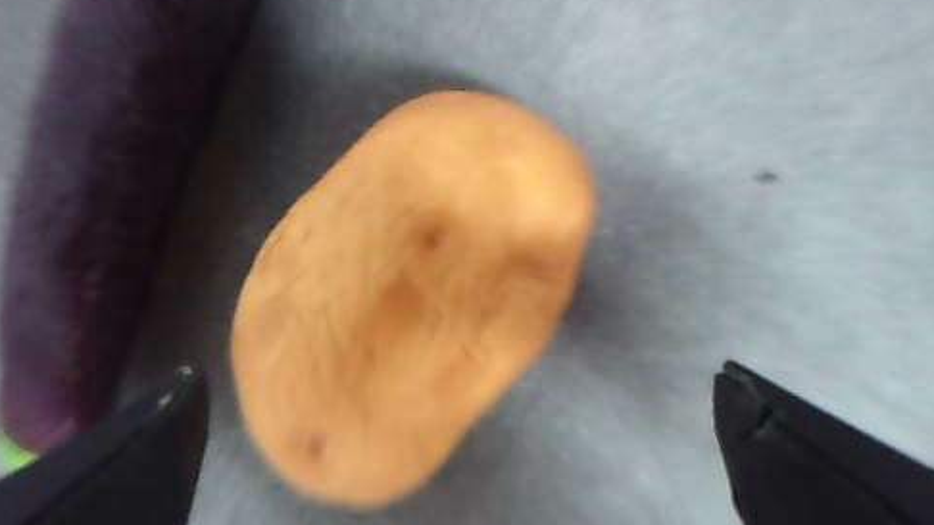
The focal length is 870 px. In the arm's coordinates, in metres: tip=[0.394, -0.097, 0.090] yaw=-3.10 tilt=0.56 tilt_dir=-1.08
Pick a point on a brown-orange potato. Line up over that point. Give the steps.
Brown-orange potato: at (410, 295)
Where the gripper would land: (557, 375)
Gap right in the picture ~ -0.018 m
Gap up in the picture ~ 0.017 m
Picture right, in the arm's axes = (cos(yaw), sin(yaw)) = (cos(-3.10), sin(-3.10)) = (-0.999, -0.042)
Picture up, in the arm's axes = (-sin(yaw), cos(yaw)) = (0.042, -0.999)
Move = gap right * picture right + gap up * picture up = -0.018 * (-0.999, -0.042) + 0.017 * (0.042, -0.999) = (0.019, -0.016) m
Goal = tip + move = (0.394, -0.097) + (0.019, -0.016) = (0.413, -0.113) m
Length of the move = sqrt(0.019**2 + (-0.016)**2) = 0.025 m
Already lined up (within 0.02 m)? 0.025 >= 0.02, so no
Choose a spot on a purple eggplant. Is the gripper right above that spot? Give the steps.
Purple eggplant: at (125, 139)
Where the gripper would land: (557, 375)
Gap right in the picture ~ -0.096 m
Gap up in the picture ~ 0.056 m
Picture right, in the arm's axes = (cos(yaw), sin(yaw)) = (cos(-3.10), sin(-3.10)) = (-0.999, -0.042)
Picture up, in the arm's axes = (-sin(yaw), cos(yaw)) = (0.042, -0.999)
Move = gap right * picture right + gap up * picture up = -0.096 * (-0.999, -0.042) + 0.056 * (0.042, -0.999) = (0.098, -0.052) m
Goal = tip + move = (0.394, -0.097) + (0.098, -0.052) = (0.492, -0.149) m
Length of the move = sqrt(0.098**2 + (-0.052)**2) = 0.111 m
Lined up (within 0.02 m)? 0.111 >= 0.02, so no
